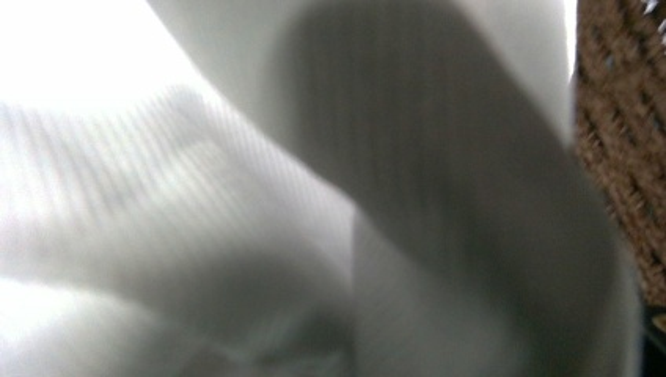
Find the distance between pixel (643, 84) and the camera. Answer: About 115 mm from the camera.
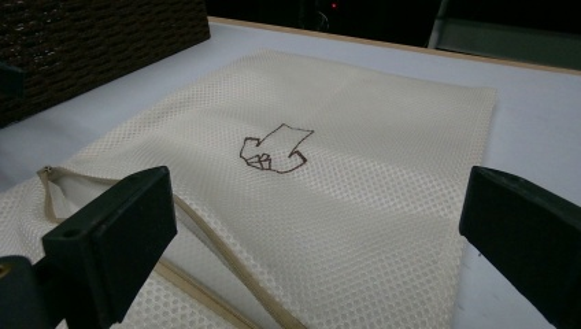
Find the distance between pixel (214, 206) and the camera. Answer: About 203 mm from the camera.
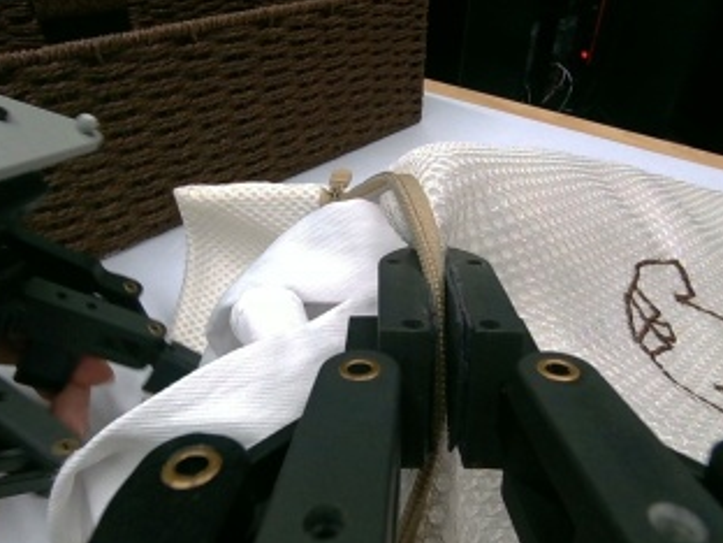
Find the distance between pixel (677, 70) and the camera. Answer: About 1413 mm from the camera.
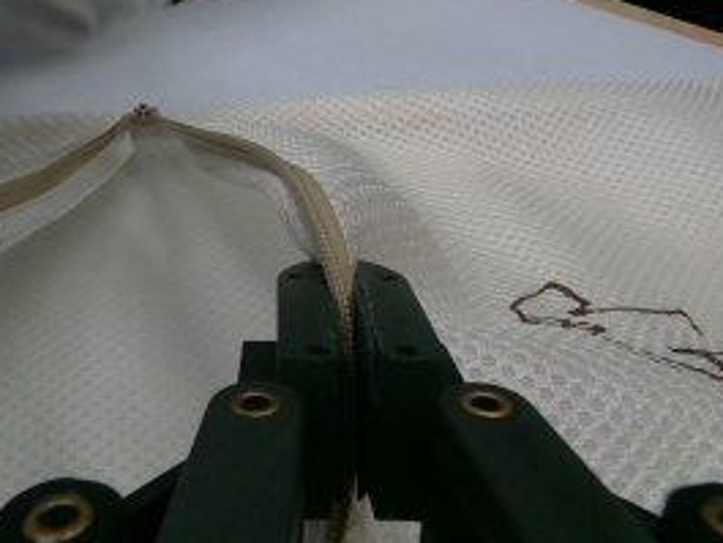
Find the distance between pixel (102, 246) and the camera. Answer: About 187 mm from the camera.
